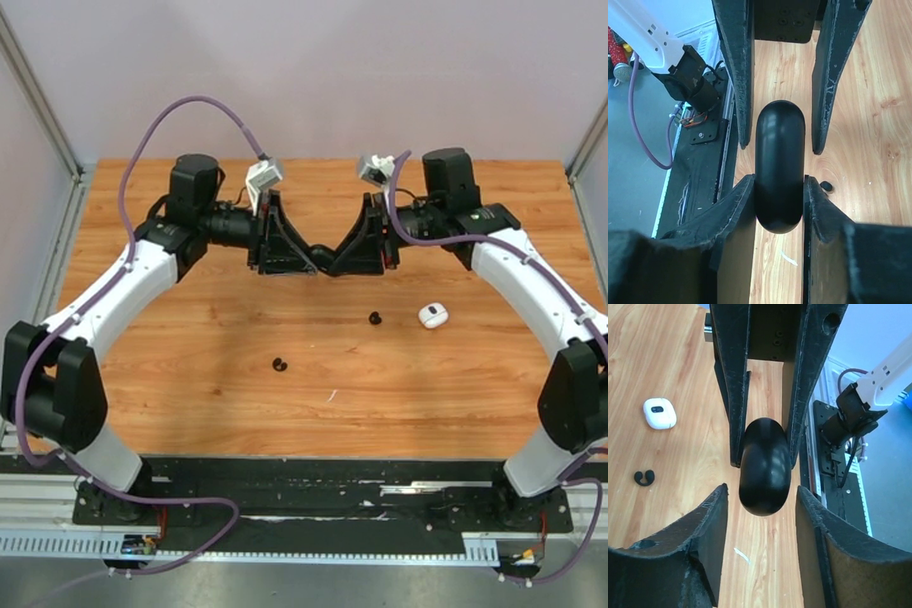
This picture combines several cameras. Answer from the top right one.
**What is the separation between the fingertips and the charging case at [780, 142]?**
I estimate 3.2 cm.

